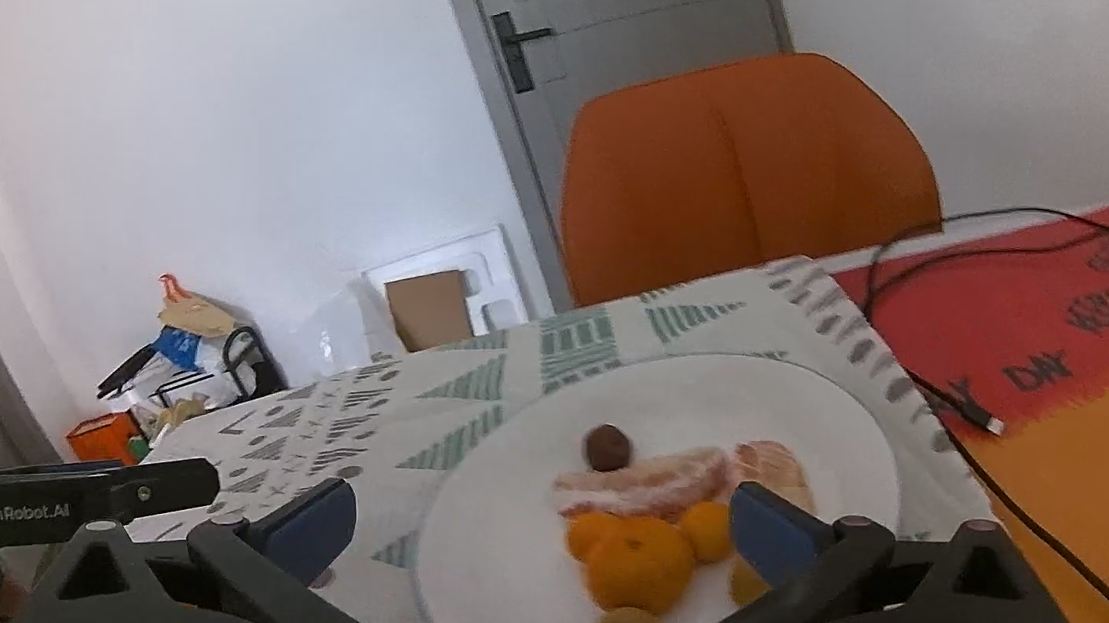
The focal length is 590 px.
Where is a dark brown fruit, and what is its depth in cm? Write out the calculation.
Pixel: (607, 450)
Endpoints: (584, 453), (630, 443)
Size in the image = sqrt((630 - 584)**2 + (453 - 443)**2) = 47 px
True size ~ 2.4 cm
Depth = focal length * true size / size in the image = 590 * 2.4 / 47 = 30.1 cm
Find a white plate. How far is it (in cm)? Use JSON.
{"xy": [497, 578], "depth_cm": 24.5}
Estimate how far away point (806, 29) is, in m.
1.26
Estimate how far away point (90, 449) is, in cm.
200.5
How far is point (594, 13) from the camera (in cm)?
140.4
